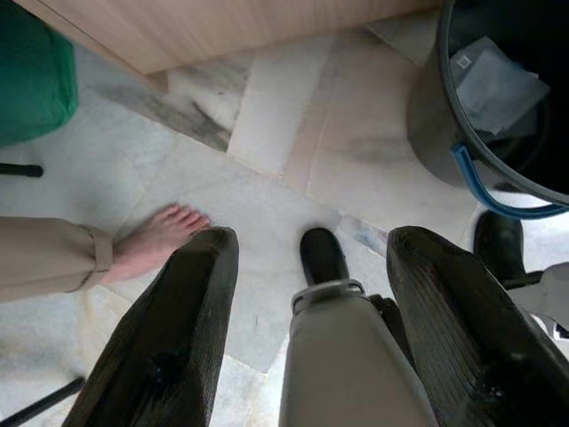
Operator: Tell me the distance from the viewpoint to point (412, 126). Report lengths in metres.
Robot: 0.531
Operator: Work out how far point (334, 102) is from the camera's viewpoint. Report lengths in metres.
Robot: 0.614
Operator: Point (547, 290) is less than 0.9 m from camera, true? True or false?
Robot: true
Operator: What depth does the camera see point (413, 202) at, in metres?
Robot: 0.595
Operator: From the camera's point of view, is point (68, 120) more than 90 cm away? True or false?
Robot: false
